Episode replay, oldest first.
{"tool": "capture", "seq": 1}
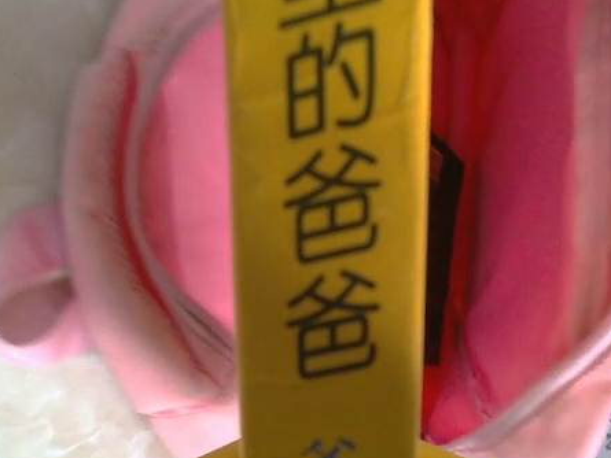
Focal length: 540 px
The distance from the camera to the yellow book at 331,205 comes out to 0.051 metres.
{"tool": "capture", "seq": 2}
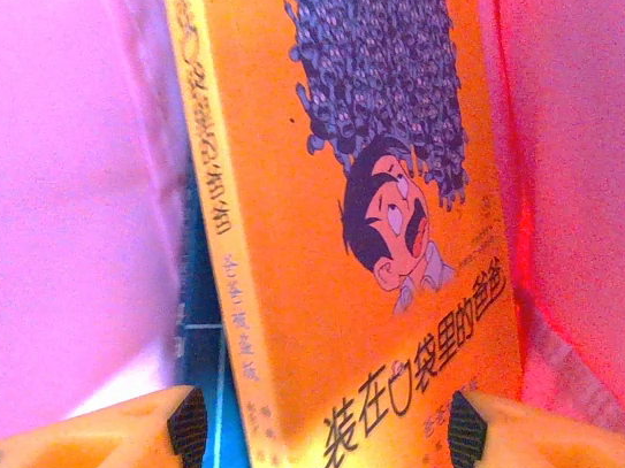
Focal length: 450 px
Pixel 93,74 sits 0.138 metres from the camera.
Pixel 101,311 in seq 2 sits 0.135 metres from the camera.
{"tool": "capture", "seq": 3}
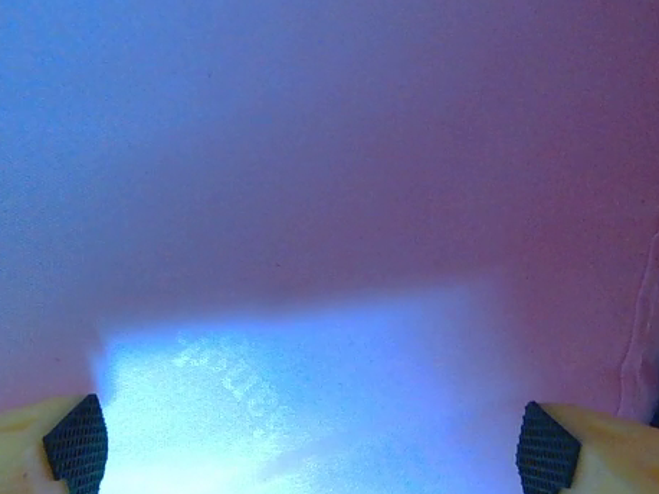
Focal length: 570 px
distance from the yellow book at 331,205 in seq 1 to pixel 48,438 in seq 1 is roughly 0.212 metres
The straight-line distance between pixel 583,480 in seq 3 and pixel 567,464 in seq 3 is 0.004 metres.
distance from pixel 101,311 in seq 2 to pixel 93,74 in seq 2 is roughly 0.071 metres
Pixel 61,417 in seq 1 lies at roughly 0.218 metres from the camera.
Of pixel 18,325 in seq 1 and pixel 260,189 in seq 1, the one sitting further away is pixel 18,325 in seq 1.
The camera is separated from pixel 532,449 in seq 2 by 0.066 metres.
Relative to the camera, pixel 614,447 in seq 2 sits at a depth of 0.065 metres.
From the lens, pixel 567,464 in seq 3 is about 0.081 metres away.
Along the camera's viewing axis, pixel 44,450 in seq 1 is 0.213 metres out.
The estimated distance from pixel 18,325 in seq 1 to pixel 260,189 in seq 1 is 0.186 metres.
